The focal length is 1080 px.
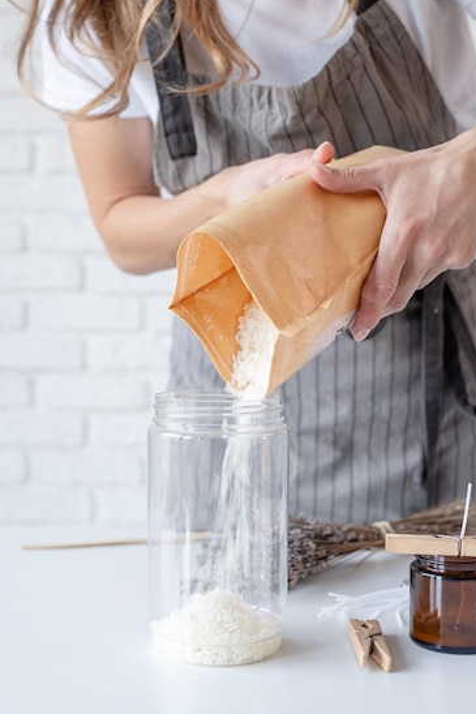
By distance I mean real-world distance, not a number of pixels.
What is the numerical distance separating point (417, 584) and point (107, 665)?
24 centimetres

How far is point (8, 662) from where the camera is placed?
31.4 inches

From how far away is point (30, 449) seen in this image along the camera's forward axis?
7.20ft

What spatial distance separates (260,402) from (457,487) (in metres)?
0.54

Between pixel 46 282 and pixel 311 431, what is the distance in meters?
1.00

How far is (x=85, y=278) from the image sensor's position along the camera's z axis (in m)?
2.13

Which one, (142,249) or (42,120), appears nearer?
(142,249)

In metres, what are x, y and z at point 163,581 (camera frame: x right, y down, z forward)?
(-0.06, 0.18, 0.88)

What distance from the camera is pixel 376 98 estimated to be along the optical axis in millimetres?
1203

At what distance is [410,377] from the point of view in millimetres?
1271

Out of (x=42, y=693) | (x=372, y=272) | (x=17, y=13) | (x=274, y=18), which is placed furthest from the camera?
(x=17, y=13)

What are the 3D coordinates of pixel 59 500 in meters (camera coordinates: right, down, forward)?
(-0.36, 0.29, 2.20)

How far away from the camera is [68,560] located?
1087 mm

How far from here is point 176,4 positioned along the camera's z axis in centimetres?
109

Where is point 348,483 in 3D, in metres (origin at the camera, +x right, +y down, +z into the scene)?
(0.13, 0.15, 1.29)

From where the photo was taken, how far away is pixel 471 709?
0.70 m

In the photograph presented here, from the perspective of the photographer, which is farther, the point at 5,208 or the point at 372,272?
the point at 5,208

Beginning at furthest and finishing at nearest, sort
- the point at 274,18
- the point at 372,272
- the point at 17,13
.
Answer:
the point at 17,13 > the point at 274,18 > the point at 372,272

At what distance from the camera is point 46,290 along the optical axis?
2146mm

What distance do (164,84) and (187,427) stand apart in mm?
483

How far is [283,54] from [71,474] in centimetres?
122

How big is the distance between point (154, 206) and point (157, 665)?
0.66 metres

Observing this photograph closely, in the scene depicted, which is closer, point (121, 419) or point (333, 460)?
point (333, 460)
